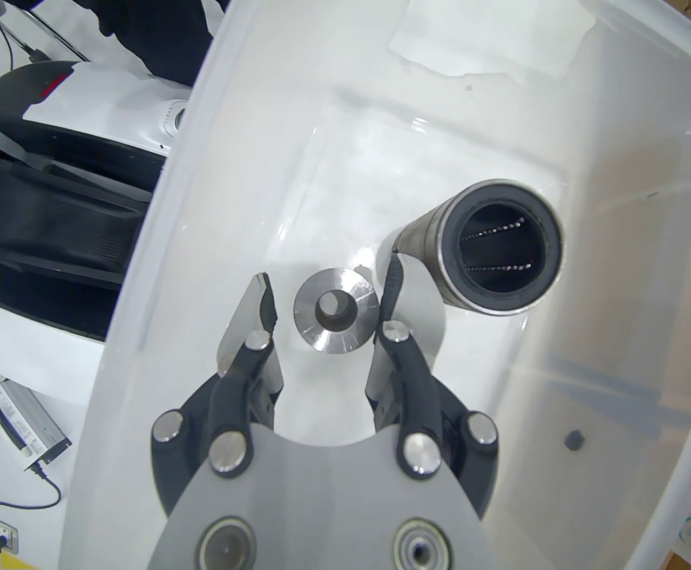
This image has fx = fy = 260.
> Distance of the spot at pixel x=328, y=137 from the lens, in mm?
160 millimeters.
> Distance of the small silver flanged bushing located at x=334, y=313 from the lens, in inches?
4.4 inches.
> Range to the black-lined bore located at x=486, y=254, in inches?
4.9 inches.
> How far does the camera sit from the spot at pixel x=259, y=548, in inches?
1.7 inches.
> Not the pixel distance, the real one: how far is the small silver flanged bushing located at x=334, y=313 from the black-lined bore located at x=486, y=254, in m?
0.079 meters.
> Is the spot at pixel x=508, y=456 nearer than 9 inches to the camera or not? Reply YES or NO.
YES.
